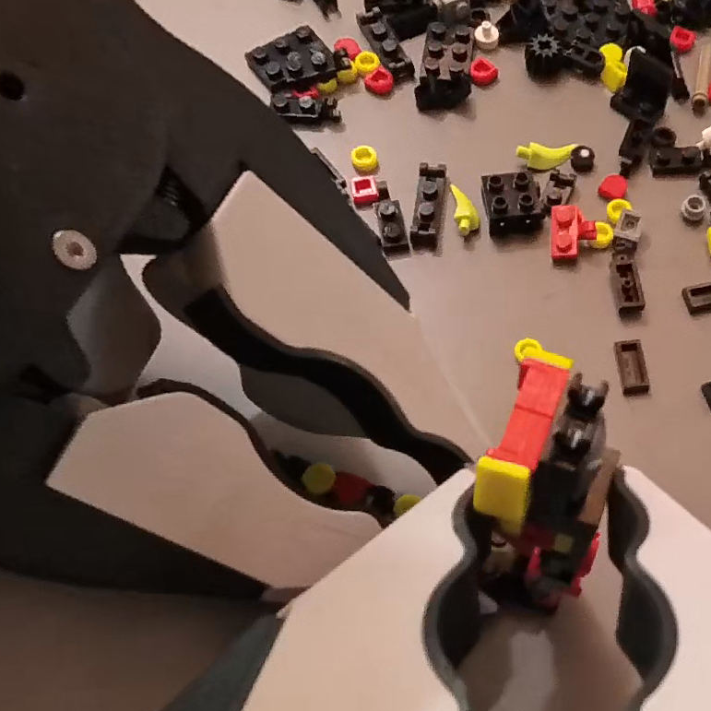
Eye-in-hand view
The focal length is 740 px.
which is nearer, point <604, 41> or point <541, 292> Point <541, 292>.
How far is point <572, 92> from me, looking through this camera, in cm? About 26.7 cm.
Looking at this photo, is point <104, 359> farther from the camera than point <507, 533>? Yes.
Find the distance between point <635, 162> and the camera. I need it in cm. About 24.4 cm.
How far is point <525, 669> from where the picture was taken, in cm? About 17.2 cm.
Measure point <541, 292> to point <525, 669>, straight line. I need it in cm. About 11.3 cm.
